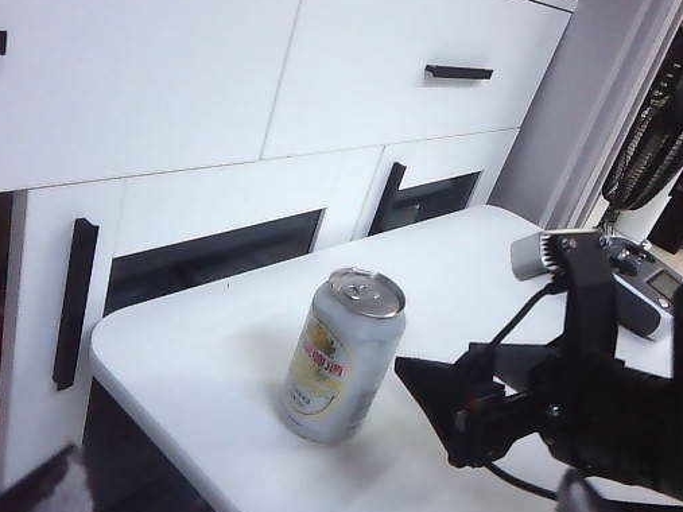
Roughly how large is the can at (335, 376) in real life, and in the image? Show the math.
Physical size: about 12.6 cm
Opposite edges: (313, 440), (373, 272)
Size in the image = sqrt((373 - 313)^2 + (440 - 272)^2) = 178 px
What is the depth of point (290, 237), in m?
0.662
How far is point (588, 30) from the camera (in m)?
0.906
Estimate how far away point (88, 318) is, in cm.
49.4
